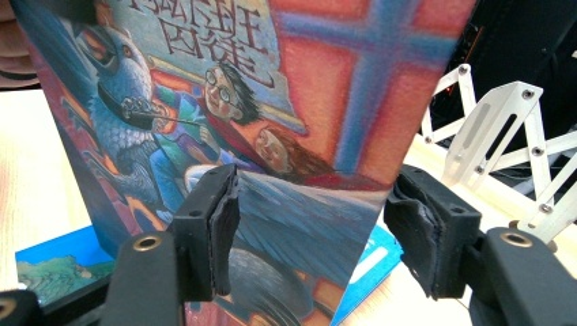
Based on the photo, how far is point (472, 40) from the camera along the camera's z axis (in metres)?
1.78

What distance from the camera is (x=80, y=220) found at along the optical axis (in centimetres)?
26.8

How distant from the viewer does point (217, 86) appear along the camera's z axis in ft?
0.28

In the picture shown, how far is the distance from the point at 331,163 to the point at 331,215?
0.01 m

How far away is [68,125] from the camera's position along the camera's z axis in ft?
0.53

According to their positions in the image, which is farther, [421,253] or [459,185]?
[459,185]

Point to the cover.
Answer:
[225, 114]

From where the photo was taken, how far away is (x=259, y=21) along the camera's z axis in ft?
0.23

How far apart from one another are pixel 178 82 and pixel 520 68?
1.81 metres

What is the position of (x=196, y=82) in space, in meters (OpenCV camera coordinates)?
(-0.027, -0.024, 0.087)

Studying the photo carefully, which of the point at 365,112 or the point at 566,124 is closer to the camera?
the point at 365,112

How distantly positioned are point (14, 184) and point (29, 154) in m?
0.05

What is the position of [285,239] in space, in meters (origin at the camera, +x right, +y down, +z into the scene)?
(-0.001, 0.025, 0.095)

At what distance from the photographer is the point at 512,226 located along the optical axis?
0.35 meters

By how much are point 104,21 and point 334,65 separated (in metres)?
0.08

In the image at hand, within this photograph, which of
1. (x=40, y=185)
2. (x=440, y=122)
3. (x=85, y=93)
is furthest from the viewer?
(x=440, y=122)

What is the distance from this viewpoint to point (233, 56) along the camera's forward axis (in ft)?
0.25

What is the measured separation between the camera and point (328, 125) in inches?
2.82
